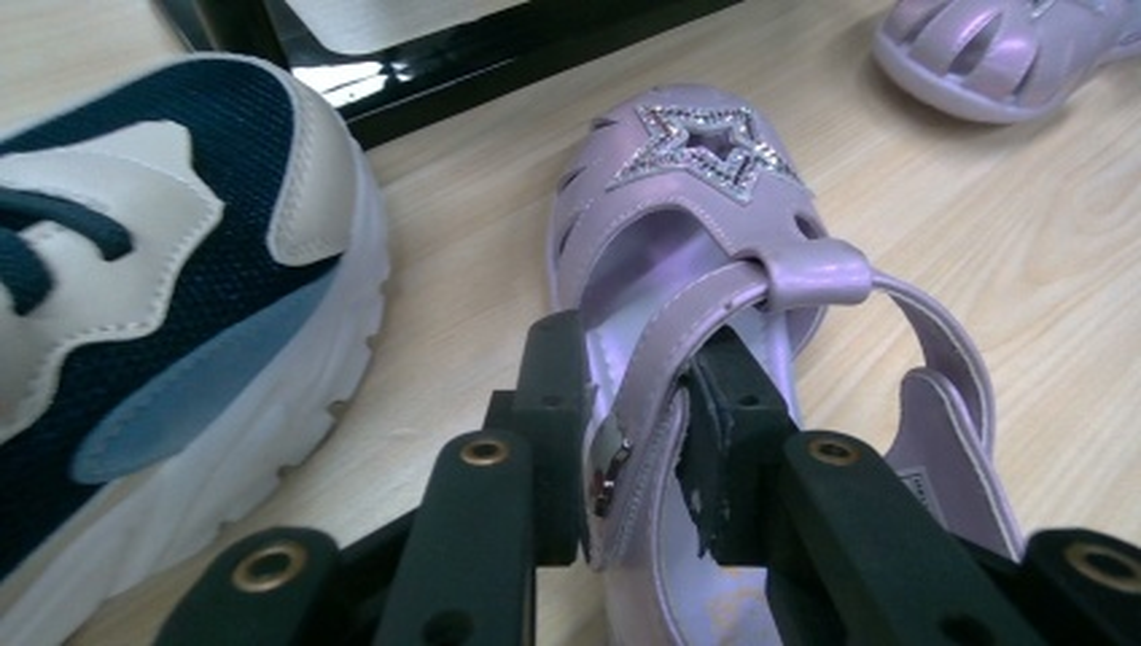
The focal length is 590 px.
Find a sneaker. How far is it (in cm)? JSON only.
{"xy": [195, 259], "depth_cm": 10.7}
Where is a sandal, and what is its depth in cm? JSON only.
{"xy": [991, 60], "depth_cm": 19.8}
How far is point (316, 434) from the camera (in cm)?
14.0
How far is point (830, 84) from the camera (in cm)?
23.4
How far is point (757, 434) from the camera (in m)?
0.077
